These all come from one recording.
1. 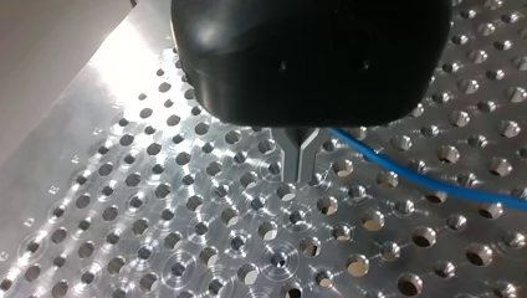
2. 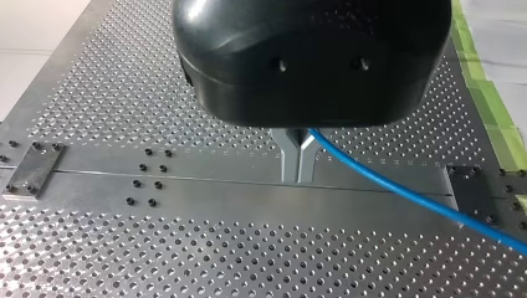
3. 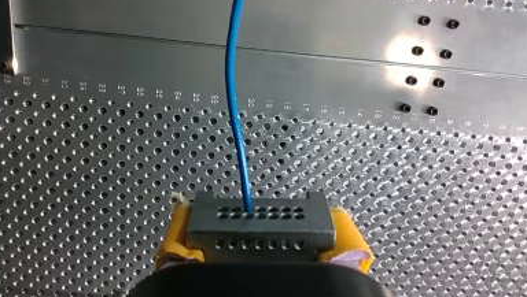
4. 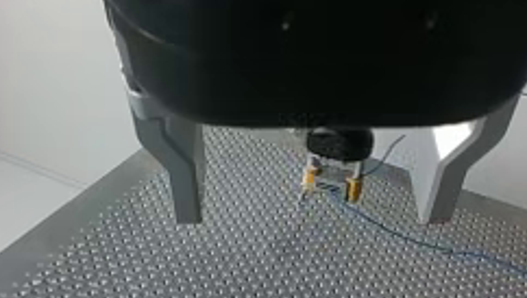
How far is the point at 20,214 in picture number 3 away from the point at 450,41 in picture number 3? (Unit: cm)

51.6 centimeters

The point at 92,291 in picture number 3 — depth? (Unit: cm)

51.3 centimeters

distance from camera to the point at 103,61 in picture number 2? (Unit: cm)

72.1 centimeters

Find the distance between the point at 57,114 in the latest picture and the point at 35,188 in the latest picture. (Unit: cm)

25.0 centimeters

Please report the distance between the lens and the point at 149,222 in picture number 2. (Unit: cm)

49.9 centimeters

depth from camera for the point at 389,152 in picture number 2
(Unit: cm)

58.3 centimeters

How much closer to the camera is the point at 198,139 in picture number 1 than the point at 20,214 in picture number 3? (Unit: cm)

27.5 centimeters

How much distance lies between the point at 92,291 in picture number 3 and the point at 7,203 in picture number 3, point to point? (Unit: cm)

14.8 centimeters

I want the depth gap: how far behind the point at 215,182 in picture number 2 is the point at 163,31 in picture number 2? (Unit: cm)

24.9 centimeters

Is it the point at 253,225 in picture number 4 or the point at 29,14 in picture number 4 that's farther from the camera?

the point at 29,14 in picture number 4

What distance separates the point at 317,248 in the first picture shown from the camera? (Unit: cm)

16.0 centimeters

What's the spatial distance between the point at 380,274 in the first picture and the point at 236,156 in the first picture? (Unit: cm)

8.8 centimeters

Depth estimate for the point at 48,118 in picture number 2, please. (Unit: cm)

62.3 centimeters

